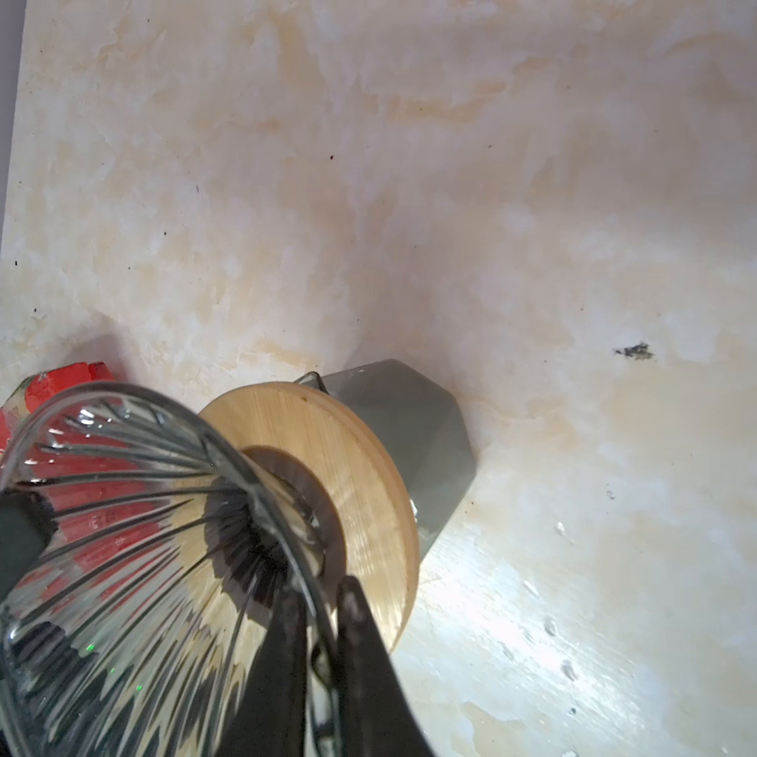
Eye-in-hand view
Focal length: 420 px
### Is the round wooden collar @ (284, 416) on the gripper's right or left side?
Left.

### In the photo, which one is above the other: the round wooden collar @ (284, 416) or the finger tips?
The round wooden collar @ (284, 416).

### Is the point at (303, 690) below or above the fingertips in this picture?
Below.

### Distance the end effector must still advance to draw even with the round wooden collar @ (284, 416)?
About 6 centimetres.

